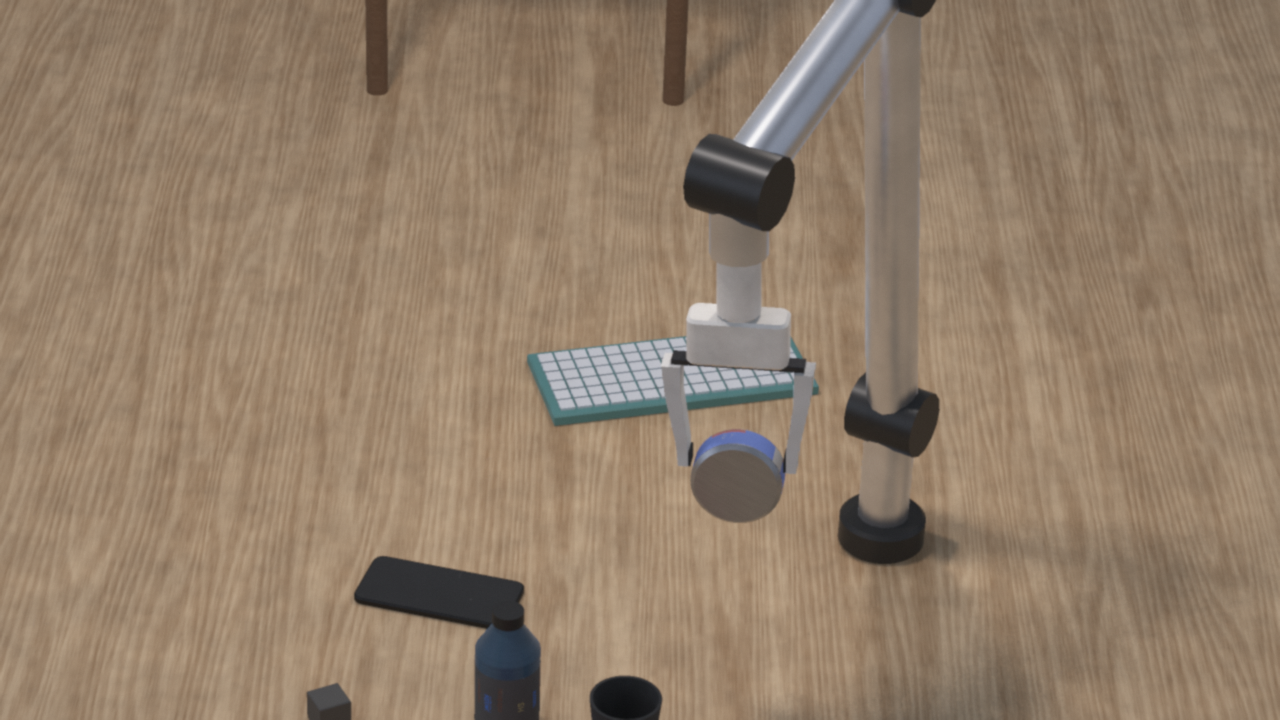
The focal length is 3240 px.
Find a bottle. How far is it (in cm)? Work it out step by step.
Position in the image: (507, 668)
Endpoints: (475, 660), (540, 660)
Size in pixels = 540 - 475 = 65 px
True size: about 6.0 cm
Distance = focal length * true size / size in pixels = 3240 * 6.0 / 65 = 299.1 cm
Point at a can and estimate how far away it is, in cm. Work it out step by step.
Position in the image: (737, 476)
Endpoints: (723, 520), (752, 432)
Size in pixels = sqrt((752 - 723)^2 + (520 - 432)^2) = 93 px
True size: about 8.9 cm
Distance = focal length * true size / size in pixels = 3240 * 8.9 / 93 = 310.1 cm
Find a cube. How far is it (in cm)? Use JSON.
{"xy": [328, 704], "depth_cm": 305.5}
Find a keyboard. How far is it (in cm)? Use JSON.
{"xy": [639, 381], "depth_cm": 356.9}
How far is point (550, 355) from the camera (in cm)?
360.8
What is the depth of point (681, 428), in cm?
294.7
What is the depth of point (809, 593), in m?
3.281
